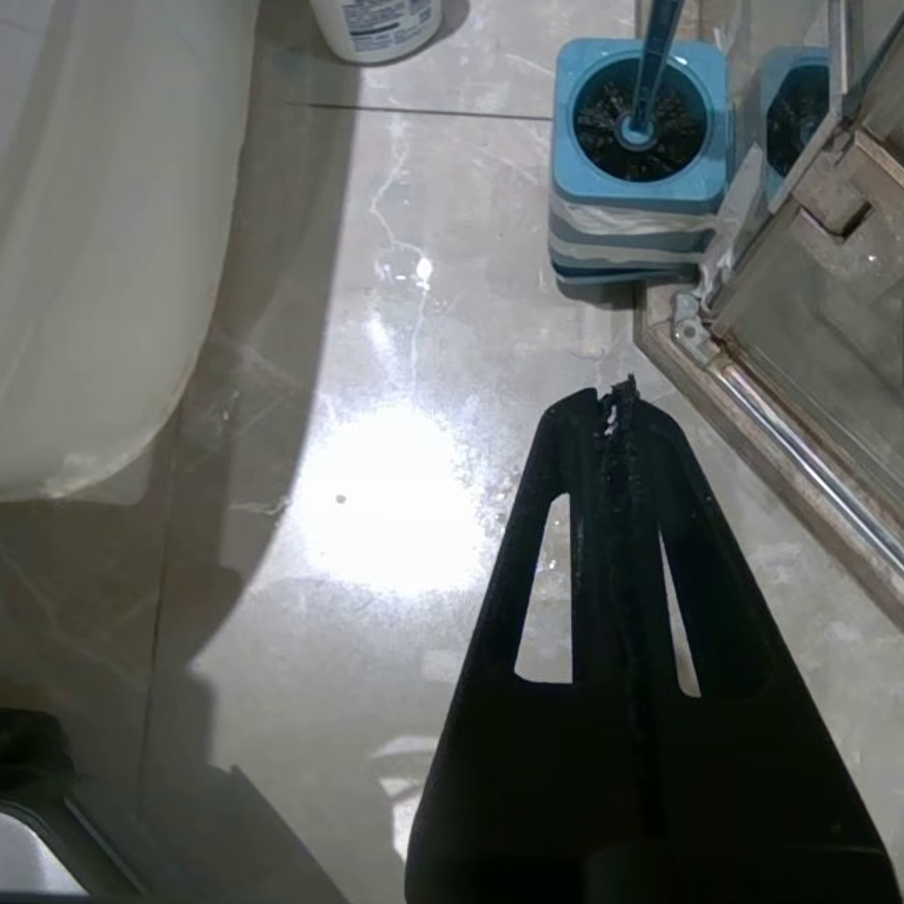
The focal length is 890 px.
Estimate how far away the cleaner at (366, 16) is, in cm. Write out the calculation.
Actual span ≈ 9.0 cm
Opposite edges: (315, 16), (442, 16)
Span in pixels = 442 − 315 = 127 px
Distance = focal length × actual span ÷ span in pixels = 890 × 9.0 ÷ 127 = 63.1 cm
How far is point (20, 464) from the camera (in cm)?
52.0
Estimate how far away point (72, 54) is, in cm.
36.8
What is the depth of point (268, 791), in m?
0.601
